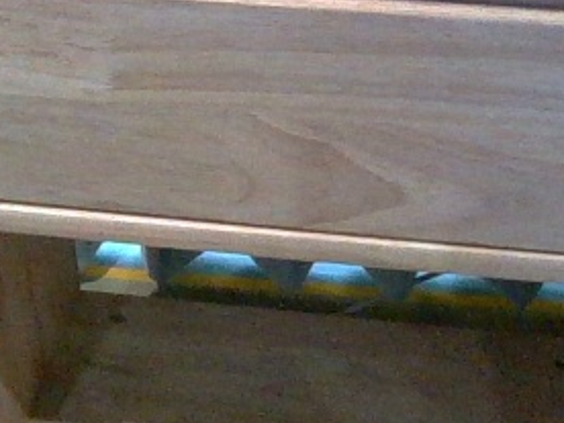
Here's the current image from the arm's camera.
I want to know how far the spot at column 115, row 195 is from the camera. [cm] 43.8 cm
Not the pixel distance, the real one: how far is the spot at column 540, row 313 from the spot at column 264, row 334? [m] 0.301 m
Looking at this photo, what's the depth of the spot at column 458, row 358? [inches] 33.6 in
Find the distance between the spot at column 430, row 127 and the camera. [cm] 39.6 cm
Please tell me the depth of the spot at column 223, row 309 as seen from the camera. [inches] 35.4 in
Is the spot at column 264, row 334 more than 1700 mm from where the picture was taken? no
